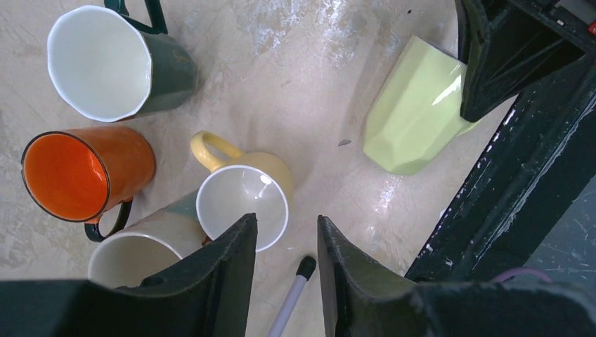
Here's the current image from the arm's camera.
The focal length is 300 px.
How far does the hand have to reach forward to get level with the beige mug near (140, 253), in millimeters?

50 millimeters.

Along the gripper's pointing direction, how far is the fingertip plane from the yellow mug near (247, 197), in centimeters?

13.8 centimeters.

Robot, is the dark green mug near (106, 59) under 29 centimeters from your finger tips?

Yes.

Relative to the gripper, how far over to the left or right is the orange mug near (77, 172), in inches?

Left: 9.7 inches.

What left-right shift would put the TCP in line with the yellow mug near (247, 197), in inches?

Left: 2.3 inches.

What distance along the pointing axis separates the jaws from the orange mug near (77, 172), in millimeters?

144 millimeters.

